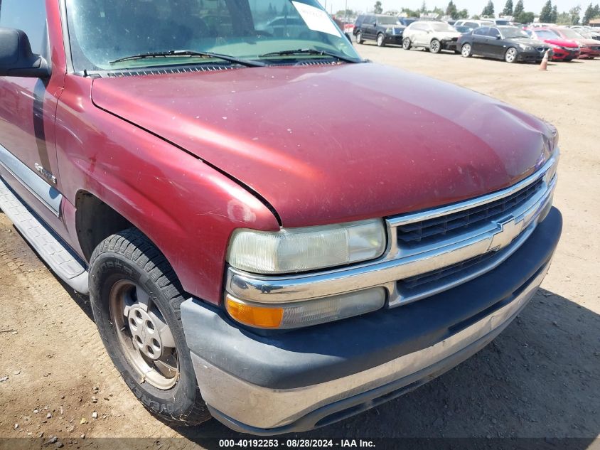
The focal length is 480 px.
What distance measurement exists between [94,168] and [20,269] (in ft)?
6.25

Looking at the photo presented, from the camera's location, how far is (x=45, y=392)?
238 cm

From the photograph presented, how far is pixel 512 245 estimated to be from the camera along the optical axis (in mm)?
2138

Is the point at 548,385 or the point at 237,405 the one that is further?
the point at 548,385

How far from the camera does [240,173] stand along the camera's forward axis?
5.02ft

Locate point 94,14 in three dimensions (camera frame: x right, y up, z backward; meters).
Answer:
(-1.00, 1.02, -2.34)

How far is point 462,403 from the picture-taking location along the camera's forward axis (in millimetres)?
2453

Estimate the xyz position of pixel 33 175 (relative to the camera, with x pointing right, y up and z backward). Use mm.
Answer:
(-1580, 291, -2872)

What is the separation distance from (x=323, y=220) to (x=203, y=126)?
1.95 ft

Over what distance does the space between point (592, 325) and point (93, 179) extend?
3.05m

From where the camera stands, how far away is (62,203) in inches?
98.6

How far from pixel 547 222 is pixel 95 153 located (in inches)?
87.0

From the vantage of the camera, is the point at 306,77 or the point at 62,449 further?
the point at 306,77

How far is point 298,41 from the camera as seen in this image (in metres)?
3.00

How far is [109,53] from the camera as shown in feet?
7.55

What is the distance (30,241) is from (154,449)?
1.67m

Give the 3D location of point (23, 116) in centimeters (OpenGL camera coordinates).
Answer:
(-154, 61, -270)

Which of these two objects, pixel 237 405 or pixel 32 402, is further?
pixel 32 402

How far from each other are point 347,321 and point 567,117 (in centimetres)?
901

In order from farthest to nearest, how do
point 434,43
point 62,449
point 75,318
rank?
point 434,43, point 75,318, point 62,449

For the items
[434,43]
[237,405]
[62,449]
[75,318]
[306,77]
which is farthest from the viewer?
[434,43]

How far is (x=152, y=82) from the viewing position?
2172 millimetres

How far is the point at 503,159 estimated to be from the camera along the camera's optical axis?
1.92 metres
